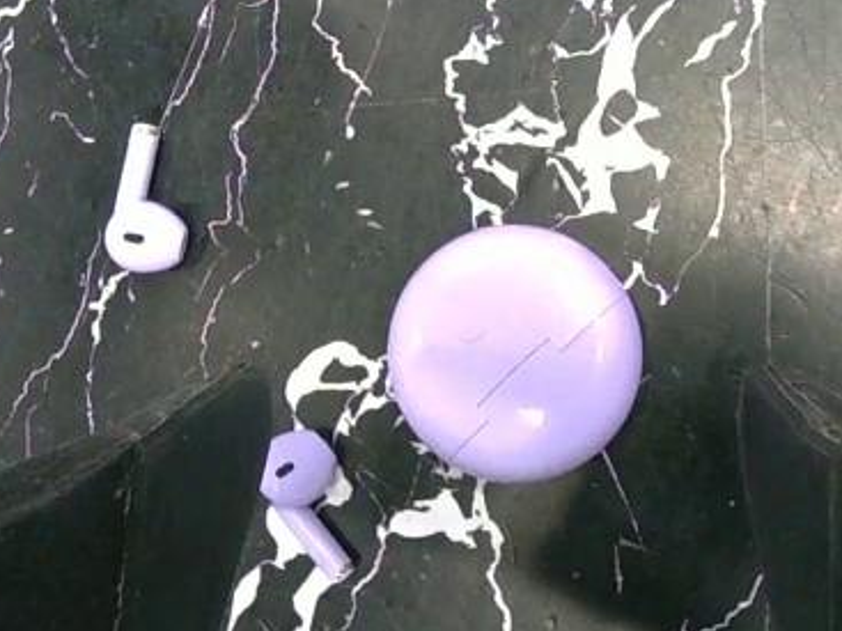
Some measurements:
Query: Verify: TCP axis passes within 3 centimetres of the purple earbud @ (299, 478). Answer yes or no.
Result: no
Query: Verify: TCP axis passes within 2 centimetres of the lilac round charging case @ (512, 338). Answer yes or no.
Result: yes
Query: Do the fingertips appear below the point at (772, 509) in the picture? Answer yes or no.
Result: no
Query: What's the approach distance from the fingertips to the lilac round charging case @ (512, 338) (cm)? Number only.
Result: 1.5
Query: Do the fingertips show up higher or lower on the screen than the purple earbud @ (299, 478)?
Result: higher
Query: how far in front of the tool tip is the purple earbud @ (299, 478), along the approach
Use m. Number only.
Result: 0.005
